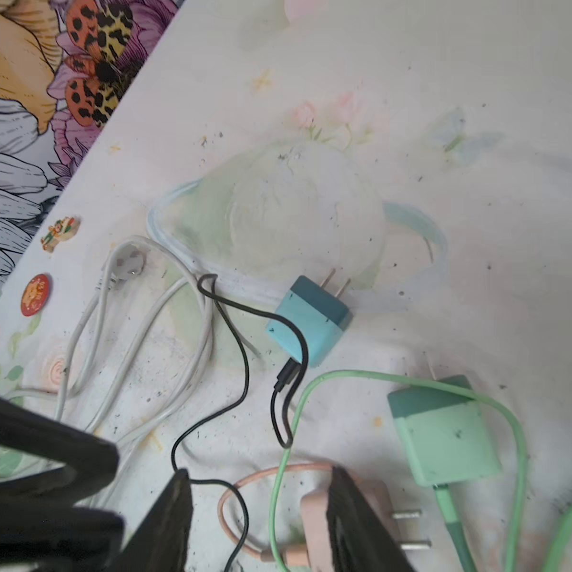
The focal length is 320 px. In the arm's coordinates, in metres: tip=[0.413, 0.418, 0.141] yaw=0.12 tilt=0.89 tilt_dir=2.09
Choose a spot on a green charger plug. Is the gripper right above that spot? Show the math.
Green charger plug: pixel (441, 427)
Where the gripper would land: (340, 450)
Gap right in the image ≈ 0.057 m
Gap up in the image ≈ 0.013 m
Image right, in the arm's axes = (cos(yaw), sin(yaw)) = (cos(0.12), sin(0.12)) = (0.993, 0.120)
Image up, in the arm's axes = (-sin(yaw), cos(yaw)) = (-0.120, 0.993)
Move = gap right × image right + gap up × image up = 0.057 × (0.993, 0.120) + 0.013 × (-0.120, 0.993) = (0.055, 0.020) m
New position = tip + move = (0.413, 0.418) + (0.055, 0.020) = (0.468, 0.438) m
Length of the move = √(0.055² + 0.020²) = 0.059 m
Lined up (within 0.02 m)? 0.059 ≥ 0.02, so no
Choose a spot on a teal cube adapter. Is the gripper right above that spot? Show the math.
Teal cube adapter: pixel (311, 306)
Where the gripper would land: (340, 450)
Gap right in the image ≈ -0.006 m
Gap up in the image ≈ 0.081 m
Image right, in the arm's axes = (cos(yaw), sin(yaw)) = (cos(0.12), sin(0.12)) = (0.993, 0.120)
Image up, in the arm's axes = (-sin(yaw), cos(yaw)) = (-0.120, 0.993)
Move = gap right × image right + gap up × image up = -0.006 × (0.993, 0.120) + 0.081 × (-0.120, 0.993) = (-0.016, 0.080) m
New position = tip + move = (0.413, 0.418) + (-0.016, 0.080) = (0.397, 0.498) m
Length of the move = √((-0.016)² + 0.080²) = 0.082 m
Lined up (within 0.02 m)? 0.082 ≥ 0.02, so no
